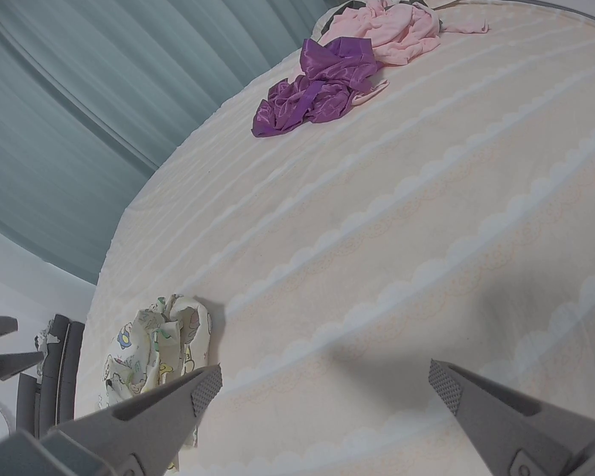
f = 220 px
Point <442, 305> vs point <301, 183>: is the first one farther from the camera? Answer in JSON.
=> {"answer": false}
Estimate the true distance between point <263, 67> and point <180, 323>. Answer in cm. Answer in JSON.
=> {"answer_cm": 151.4}
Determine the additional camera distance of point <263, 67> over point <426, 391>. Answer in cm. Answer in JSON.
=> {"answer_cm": 110.2}
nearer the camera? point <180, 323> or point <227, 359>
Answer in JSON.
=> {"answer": "point <227, 359>"}
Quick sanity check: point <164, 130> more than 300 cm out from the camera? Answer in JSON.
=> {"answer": false}
